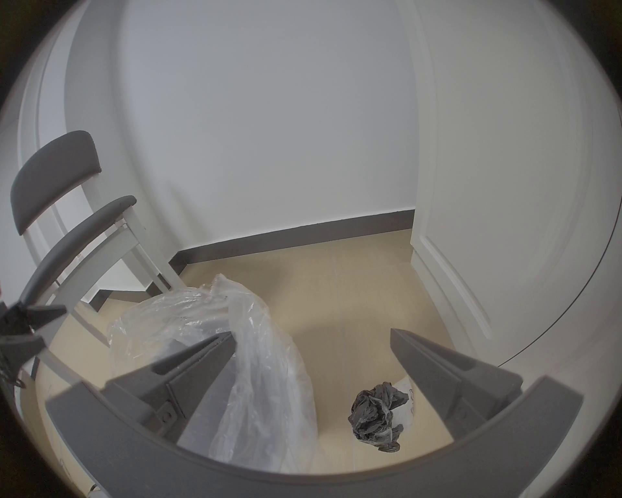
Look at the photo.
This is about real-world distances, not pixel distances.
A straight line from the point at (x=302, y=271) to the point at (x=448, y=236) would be 46.2 centimeters long.
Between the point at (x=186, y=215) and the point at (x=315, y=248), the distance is 61.0 centimeters.
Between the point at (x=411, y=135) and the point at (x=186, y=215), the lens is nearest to the point at (x=411, y=135).
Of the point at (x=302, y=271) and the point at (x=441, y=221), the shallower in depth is the point at (x=441, y=221).
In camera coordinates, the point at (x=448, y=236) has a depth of 28.2 centimeters.
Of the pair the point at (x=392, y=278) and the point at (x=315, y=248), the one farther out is the point at (x=315, y=248).
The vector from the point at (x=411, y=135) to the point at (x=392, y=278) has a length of 49.6 centimeters.
